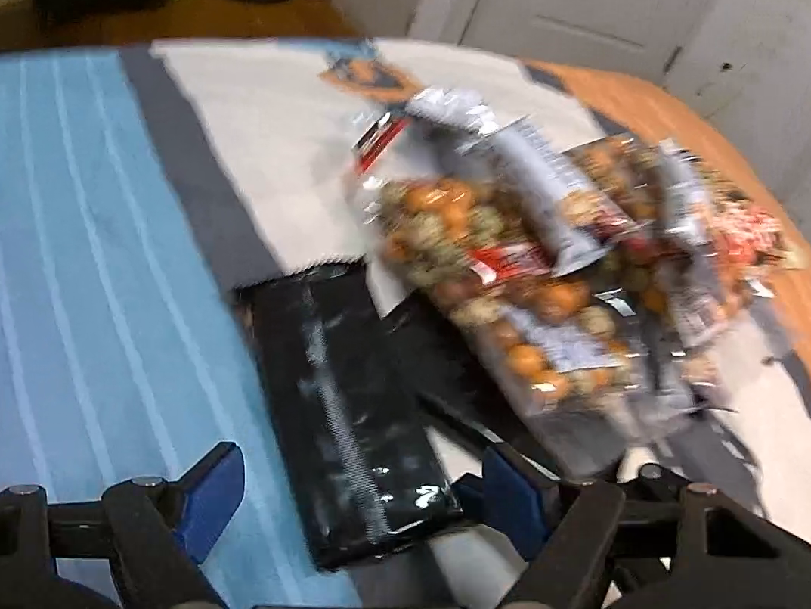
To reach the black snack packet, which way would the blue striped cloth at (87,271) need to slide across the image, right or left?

right

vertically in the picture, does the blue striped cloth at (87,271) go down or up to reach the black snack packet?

down

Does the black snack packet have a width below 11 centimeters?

Yes.

